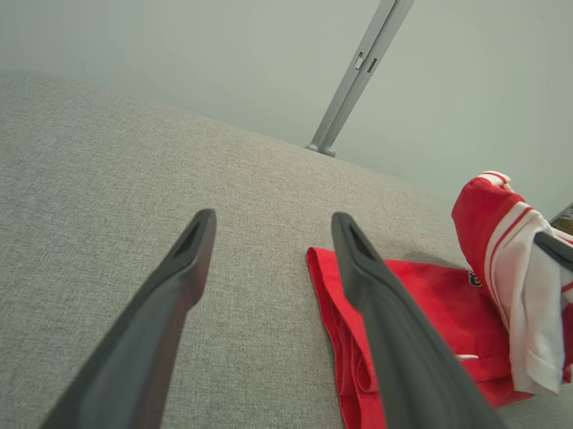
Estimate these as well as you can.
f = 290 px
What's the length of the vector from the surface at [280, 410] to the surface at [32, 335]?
0.150 m
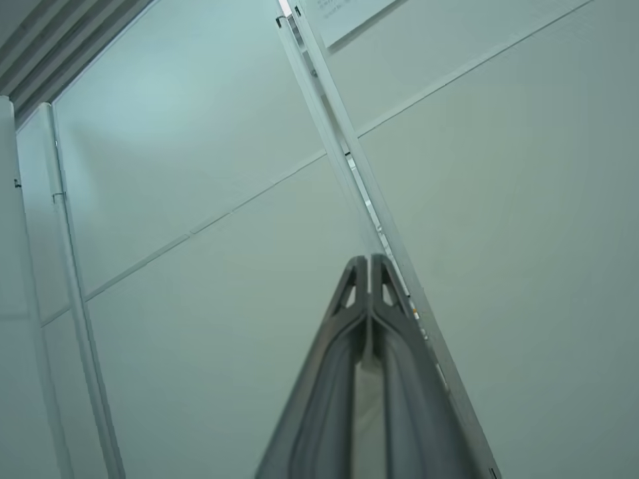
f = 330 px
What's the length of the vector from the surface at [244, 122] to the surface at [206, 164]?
0.136 m
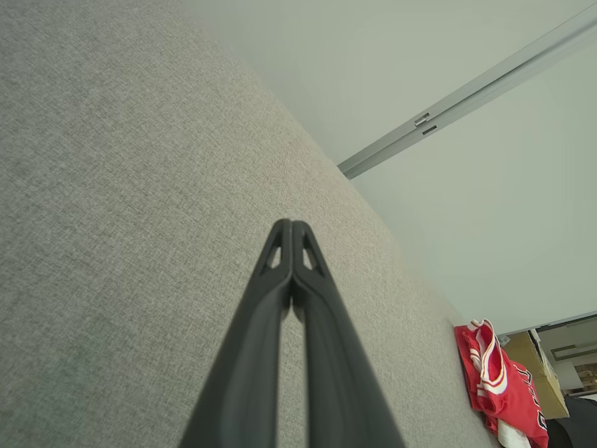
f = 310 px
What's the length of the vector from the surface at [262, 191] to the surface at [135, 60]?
0.137 m
